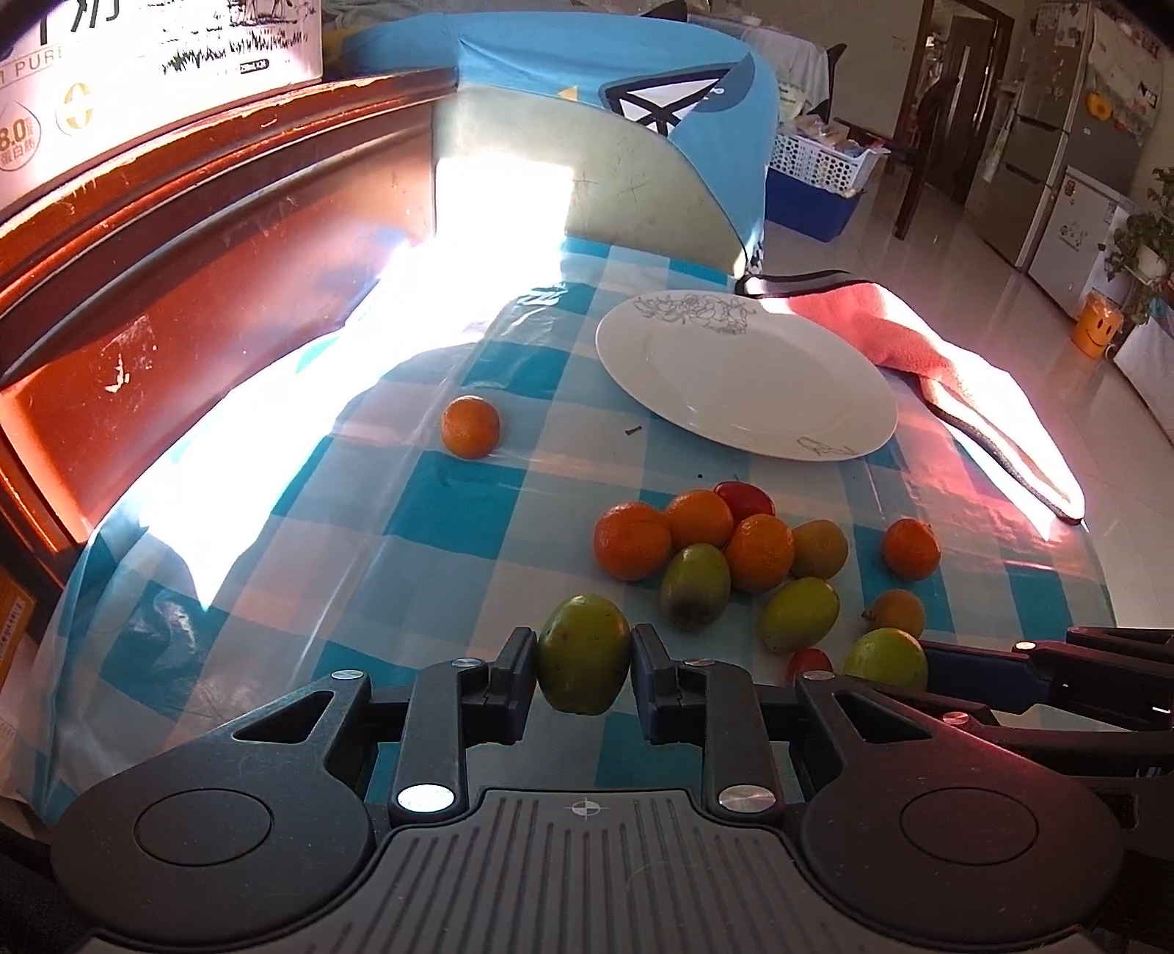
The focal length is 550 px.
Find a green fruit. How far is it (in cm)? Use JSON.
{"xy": [584, 639], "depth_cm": 13.7}
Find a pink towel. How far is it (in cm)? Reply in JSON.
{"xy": [918, 346], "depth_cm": 35.4}
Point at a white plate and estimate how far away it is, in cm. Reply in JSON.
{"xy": [745, 375], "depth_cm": 34.8}
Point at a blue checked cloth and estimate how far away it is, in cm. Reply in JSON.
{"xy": [456, 514], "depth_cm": 24.9}
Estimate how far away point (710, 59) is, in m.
0.340
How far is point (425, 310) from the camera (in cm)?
38.0
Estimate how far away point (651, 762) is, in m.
0.181
